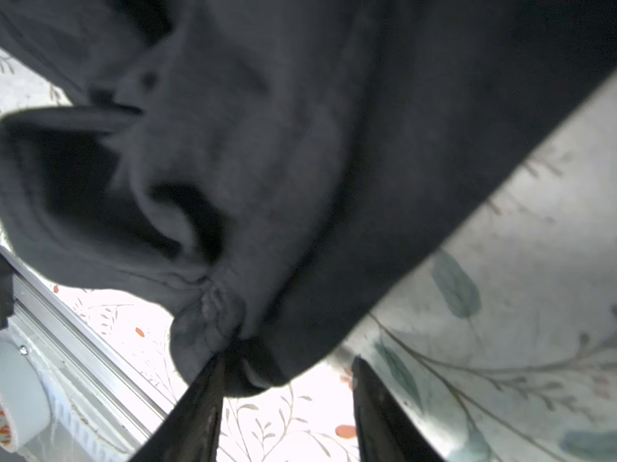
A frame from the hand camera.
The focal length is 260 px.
Q: Let me know the depth of the surface at 427,262. Answer in a sentence.
A: The range from the camera to the surface at 427,262 is 9.0 cm.
Q: Which is the more distant of the surface at 493,273 and the surface at 279,321? Answer in a sentence.
A: Of the surface at 493,273 and the surface at 279,321, the camera is farther from the surface at 279,321.
Q: Need depth of the surface at 463,133 from the camera. Answer in a sentence.
A: Along the camera's viewing axis, the surface at 463,133 is 7.4 cm out.
Q: distance camera the surface at 75,67
Answer in a sentence.
A: The camera is separated from the surface at 75,67 by 9.4 cm.
Q: Give the 3D distance separating the surface at 463,133 and the surface at 98,72. Answer in a sentence.
A: The straight-line distance between the surface at 463,133 and the surface at 98,72 is 12.2 cm.
